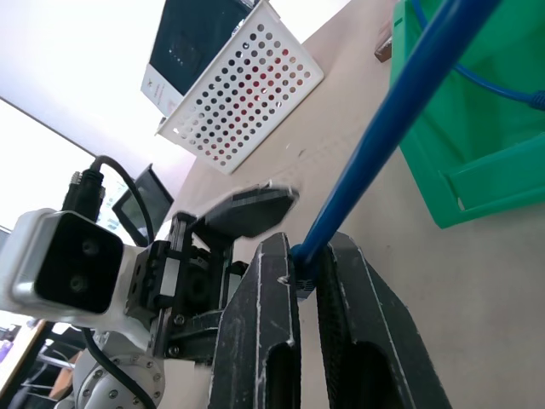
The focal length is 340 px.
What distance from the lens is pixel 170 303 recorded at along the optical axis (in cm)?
16.5

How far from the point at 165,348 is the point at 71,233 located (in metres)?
0.068

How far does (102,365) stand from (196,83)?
37.5cm

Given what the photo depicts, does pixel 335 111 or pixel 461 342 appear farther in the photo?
pixel 335 111

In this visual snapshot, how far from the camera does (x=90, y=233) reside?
0.161 m

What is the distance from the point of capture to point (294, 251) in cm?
8.6

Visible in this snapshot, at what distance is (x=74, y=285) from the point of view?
0.494 ft

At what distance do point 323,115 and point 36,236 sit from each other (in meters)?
0.329

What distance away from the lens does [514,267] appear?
0.158 metres

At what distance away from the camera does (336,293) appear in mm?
68

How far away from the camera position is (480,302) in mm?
161

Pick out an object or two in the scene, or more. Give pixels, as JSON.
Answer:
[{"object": "cable", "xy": [391, 128]}]

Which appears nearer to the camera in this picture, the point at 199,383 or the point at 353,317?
the point at 353,317

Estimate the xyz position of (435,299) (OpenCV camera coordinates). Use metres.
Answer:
(0.089, 0.050, 0.179)

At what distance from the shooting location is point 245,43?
0.446 metres

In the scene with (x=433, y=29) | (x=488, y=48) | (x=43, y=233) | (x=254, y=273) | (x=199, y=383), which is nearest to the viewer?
(x=433, y=29)

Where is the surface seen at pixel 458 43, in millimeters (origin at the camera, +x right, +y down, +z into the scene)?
(27, -23, 47)

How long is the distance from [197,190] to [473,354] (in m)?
0.550
